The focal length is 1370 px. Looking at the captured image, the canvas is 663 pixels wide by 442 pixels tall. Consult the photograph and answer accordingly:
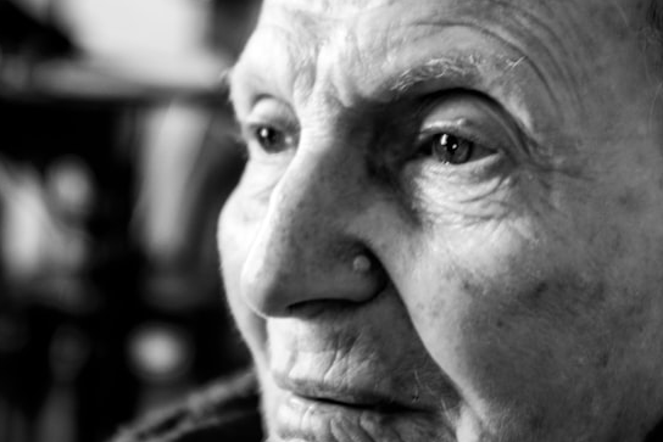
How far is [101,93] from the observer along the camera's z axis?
283 centimetres

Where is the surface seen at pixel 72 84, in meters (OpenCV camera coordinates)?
(-0.55, -0.29, 2.87)

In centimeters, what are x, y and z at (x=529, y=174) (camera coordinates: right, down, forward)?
(11, -3, 76)

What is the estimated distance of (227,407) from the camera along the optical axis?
109 centimetres

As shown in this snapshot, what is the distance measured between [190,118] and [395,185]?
5.22 metres

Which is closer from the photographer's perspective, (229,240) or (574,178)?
(574,178)

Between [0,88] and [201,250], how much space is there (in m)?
0.79

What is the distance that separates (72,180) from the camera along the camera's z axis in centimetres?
560

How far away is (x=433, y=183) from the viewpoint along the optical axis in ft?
2.56

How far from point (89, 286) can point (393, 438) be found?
2448mm

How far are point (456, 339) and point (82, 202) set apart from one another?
4.16 metres

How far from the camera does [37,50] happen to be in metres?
2.96

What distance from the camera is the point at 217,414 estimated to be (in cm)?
108

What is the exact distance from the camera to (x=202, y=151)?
3.61 metres

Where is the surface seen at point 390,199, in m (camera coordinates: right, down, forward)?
(0.03, -0.01, 0.79)

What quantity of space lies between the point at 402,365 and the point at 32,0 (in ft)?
13.8

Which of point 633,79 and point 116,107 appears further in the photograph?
point 116,107

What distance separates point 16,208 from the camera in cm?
575

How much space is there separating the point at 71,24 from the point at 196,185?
7.42 feet

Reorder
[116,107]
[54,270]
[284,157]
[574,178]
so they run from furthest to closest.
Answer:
[54,270] → [116,107] → [284,157] → [574,178]

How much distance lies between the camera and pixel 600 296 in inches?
29.3

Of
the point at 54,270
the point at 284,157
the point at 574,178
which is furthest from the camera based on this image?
the point at 54,270
